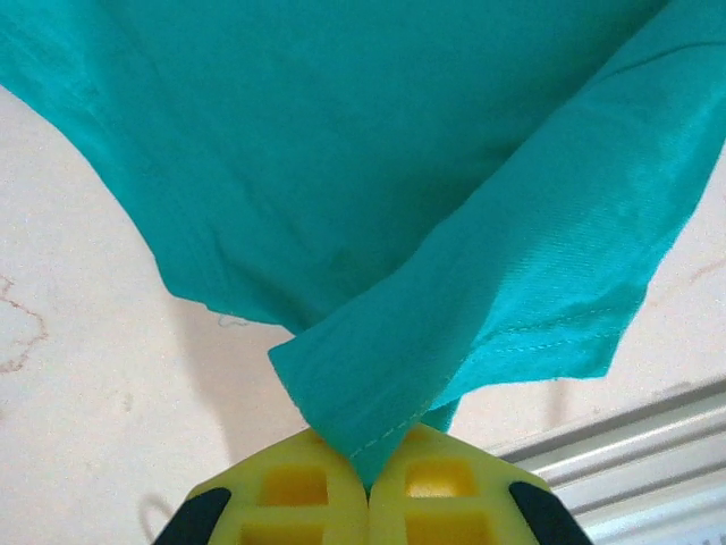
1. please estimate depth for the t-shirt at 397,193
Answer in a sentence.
The image puts the t-shirt at 397,193 at a depth of 0.191 m.
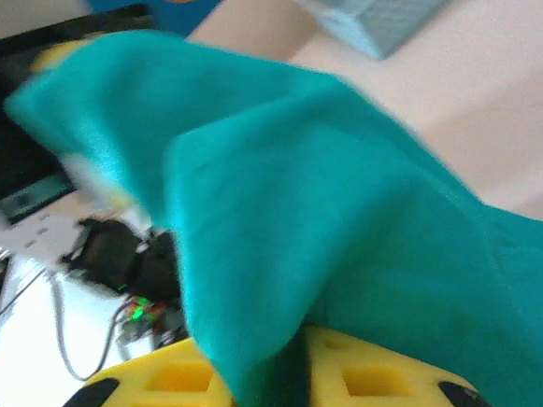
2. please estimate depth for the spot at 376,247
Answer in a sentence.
The image puts the spot at 376,247 at a depth of 0.094 m.
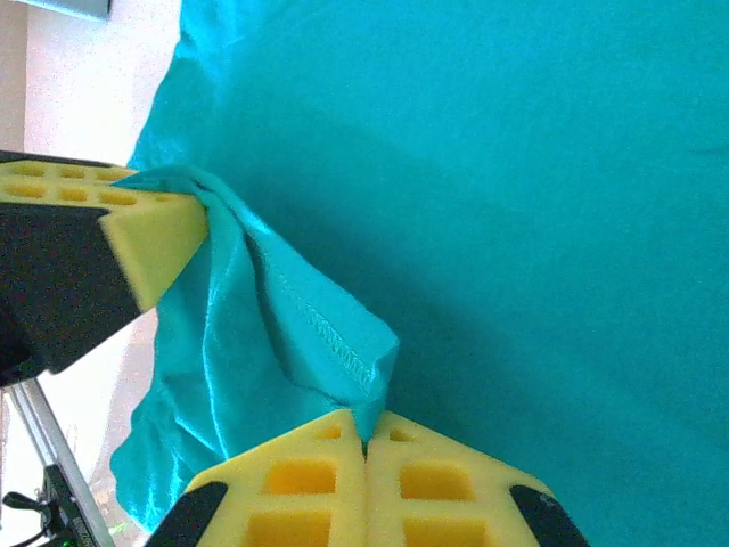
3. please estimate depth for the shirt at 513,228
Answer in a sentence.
The image puts the shirt at 513,228 at a depth of 0.115 m.
